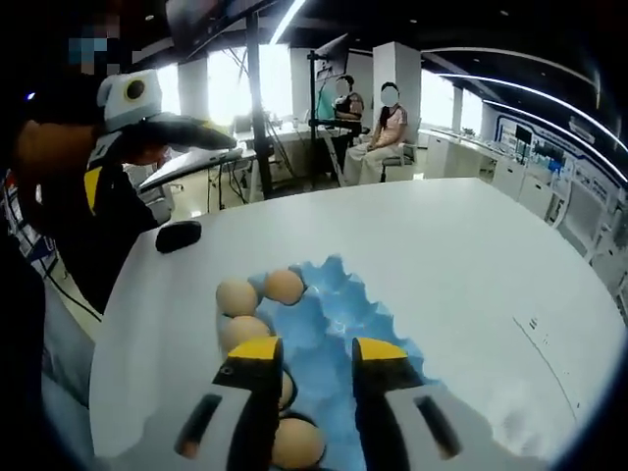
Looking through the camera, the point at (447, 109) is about 3876 millimetres away.
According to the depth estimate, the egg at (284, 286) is 184 millimetres from the camera.
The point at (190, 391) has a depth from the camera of 129 millimetres.
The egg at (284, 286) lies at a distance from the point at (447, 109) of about 6273 millimetres.
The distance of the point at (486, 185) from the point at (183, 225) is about 948 millimetres.
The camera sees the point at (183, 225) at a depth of 317 millimetres.
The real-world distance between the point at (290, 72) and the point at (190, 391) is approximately 4437 millimetres.
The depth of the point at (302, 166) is 2122 millimetres.
